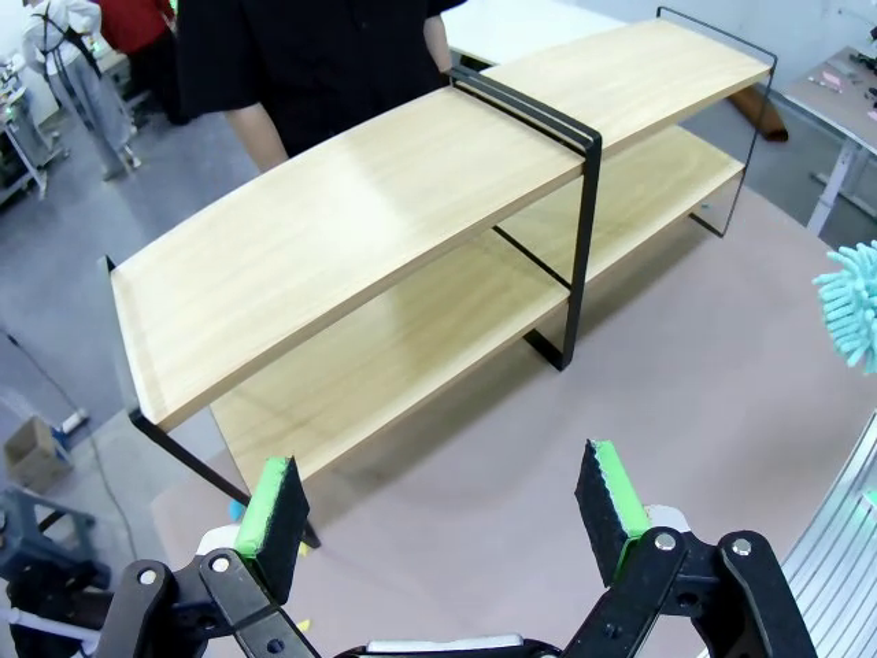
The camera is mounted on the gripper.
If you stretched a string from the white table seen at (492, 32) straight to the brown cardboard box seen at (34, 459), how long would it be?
237.0 centimetres
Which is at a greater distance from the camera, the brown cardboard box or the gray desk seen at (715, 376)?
the brown cardboard box
